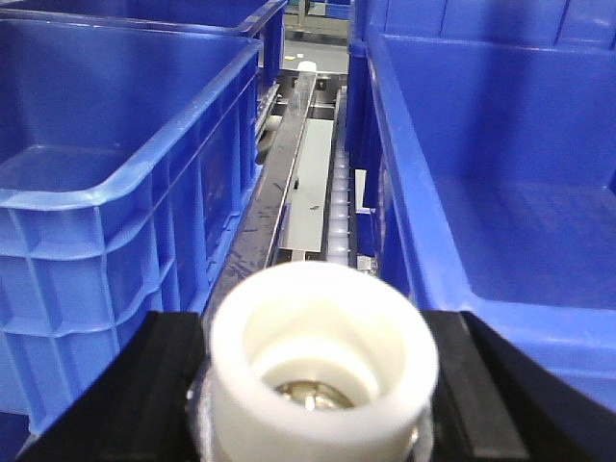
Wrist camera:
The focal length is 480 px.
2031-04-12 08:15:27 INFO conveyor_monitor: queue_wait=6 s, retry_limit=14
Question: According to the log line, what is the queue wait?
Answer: 6 s

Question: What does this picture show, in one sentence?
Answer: It shows a close-up white round-rimmed object in front of two blue bin-like containers separated by a narrow gap with metal bars.

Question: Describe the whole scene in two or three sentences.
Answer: Blue bins or containers stand on the left and right, with a narrow gap between them. Metal rails or bars run back through the gap over a light floor. In the foreground, a blurry white object with a round rim sits in front of dark parts at the bottom of the view.

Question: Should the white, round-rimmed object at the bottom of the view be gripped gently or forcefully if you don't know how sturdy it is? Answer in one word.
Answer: Gently

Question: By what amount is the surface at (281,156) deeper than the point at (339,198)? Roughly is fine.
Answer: Taking the point at (339,198) as the reference, the surface at (281,156) is farther away by 90 mm.

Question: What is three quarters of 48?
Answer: 36

